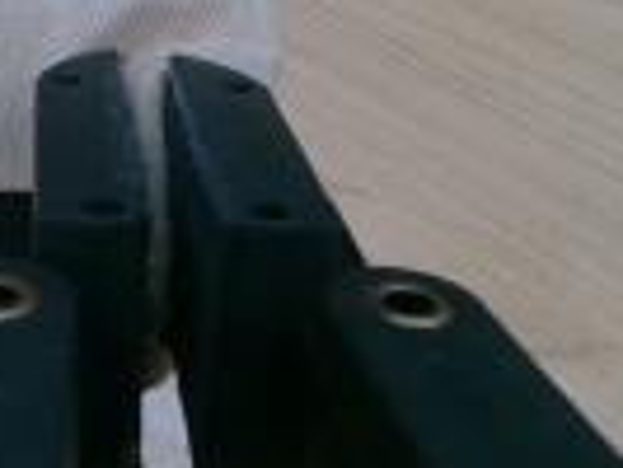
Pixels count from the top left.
Query: Where along the depth axis is pixel (363, 86), counting from the camera (m)? Return JSON.
Result: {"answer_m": 0.216}
Query: Would you say pixel (494, 67) or pixel (517, 315) is farther from the camera? Return JSON.
Result: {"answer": "pixel (494, 67)"}
Query: How far is pixel (391, 212) from me, looking through this camera (m)? Return JSON.
Result: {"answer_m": 0.200}
Query: Tell me if pixel (311, 49) is nearer to the camera than 0.4 m. Return JSON.
Result: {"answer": true}
Query: How far does pixel (348, 21) lie from the point of view of this shot (m)? Return JSON.
Result: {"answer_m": 0.227}
Query: What is the true 3D distance from pixel (348, 21) to pixel (363, 86) (m)? Return JSON.
Result: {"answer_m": 0.019}
